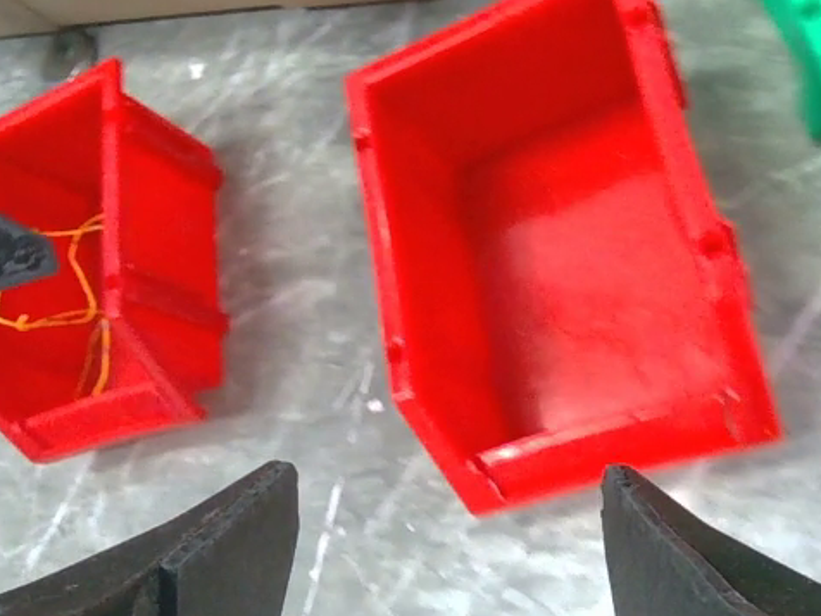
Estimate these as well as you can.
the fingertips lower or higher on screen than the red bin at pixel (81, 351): Lower
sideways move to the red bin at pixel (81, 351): Left 0.228m
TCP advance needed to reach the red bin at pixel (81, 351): 0.217m
